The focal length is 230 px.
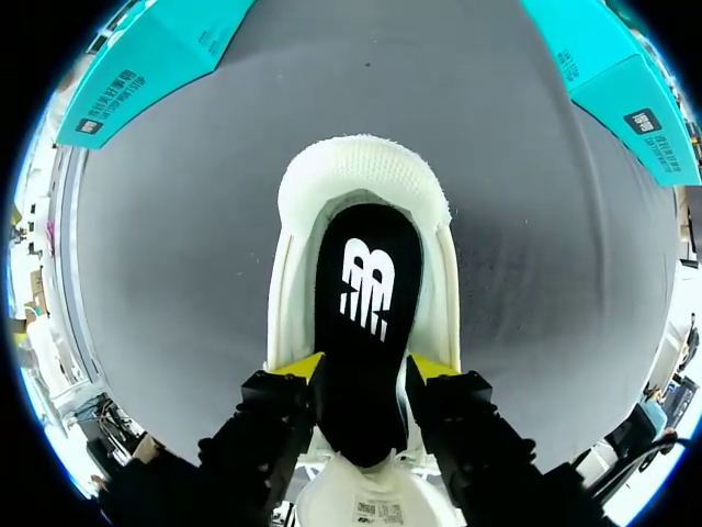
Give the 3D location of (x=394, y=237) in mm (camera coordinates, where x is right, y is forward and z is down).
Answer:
(13, 118, -17)

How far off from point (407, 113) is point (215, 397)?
34.7 centimetres

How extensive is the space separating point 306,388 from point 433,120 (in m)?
0.190

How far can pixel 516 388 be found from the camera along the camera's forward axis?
0.185 metres

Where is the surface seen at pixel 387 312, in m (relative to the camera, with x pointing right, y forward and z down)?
(0.011, 0.128, 0.024)

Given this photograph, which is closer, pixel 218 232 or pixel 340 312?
pixel 340 312

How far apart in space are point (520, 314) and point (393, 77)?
0.762 ft

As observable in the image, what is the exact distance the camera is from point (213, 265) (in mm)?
170

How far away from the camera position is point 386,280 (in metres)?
0.124

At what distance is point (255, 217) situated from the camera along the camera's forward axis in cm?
16.3

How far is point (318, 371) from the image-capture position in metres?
0.088

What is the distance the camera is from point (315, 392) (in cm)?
8.1

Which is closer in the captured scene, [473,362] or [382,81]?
[382,81]

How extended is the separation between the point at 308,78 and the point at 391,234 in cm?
16.0

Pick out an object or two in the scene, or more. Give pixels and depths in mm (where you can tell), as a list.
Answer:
- shoe [361, 166]
- black insole [366, 286]: 126 mm

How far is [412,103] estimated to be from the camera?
14.5cm

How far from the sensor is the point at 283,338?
9.2cm

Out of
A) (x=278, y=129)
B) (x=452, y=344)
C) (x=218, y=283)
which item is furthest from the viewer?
(x=218, y=283)
